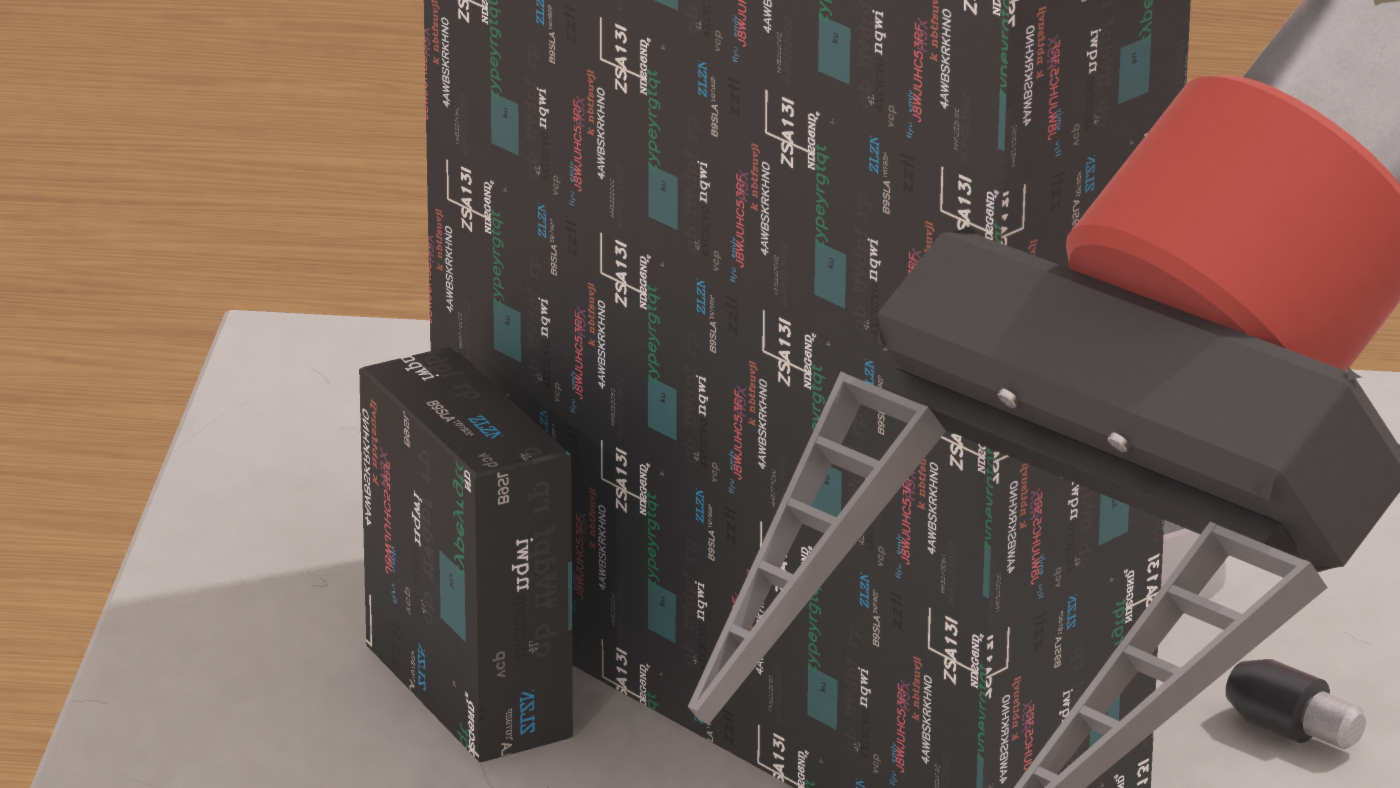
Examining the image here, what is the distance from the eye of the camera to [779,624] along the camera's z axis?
119.7cm

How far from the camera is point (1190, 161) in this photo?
1.17 m

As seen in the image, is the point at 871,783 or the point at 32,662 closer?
the point at 871,783

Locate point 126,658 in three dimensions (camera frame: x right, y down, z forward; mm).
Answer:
(-149, 69, 1428)

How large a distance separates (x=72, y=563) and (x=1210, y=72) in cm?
95.7

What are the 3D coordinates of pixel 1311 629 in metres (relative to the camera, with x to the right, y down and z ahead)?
(0.161, 0.062, 1.445)

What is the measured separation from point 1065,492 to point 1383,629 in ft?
0.58

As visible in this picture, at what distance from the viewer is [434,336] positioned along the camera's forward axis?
1423 millimetres

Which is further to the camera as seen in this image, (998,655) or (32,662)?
(32,662)

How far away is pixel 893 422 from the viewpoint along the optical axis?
129.8cm

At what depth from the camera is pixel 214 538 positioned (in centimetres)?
148.5

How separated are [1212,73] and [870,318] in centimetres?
236.8

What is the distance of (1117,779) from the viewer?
1.35m

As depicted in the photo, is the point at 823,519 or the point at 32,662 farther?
the point at 32,662

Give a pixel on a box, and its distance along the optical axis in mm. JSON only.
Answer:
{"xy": [467, 552], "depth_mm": 1358}

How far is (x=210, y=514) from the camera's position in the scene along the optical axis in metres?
1.50

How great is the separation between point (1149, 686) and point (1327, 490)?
0.716 feet

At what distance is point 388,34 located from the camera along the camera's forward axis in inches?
144.99
